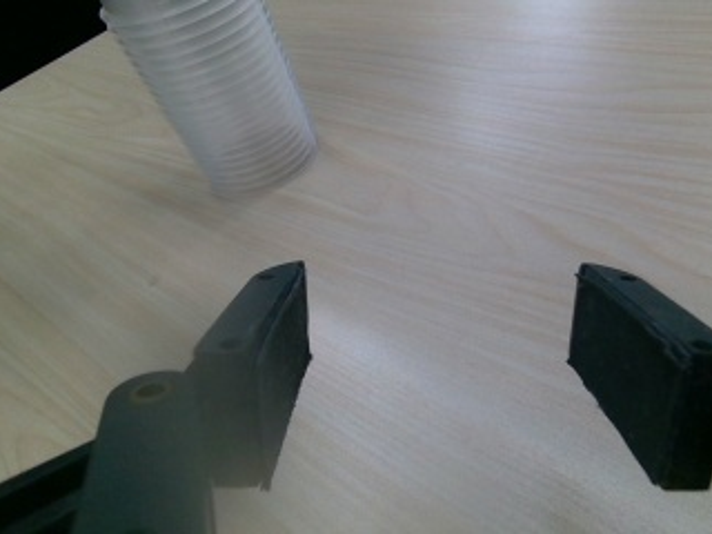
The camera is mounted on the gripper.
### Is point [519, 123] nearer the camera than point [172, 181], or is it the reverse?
Point [519, 123].

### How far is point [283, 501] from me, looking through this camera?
15.6 cm.

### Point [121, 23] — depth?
21.5 cm.

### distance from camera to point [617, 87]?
24.6 cm.

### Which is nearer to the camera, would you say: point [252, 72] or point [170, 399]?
Point [170, 399].

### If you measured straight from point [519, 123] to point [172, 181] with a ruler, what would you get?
20.8 cm.

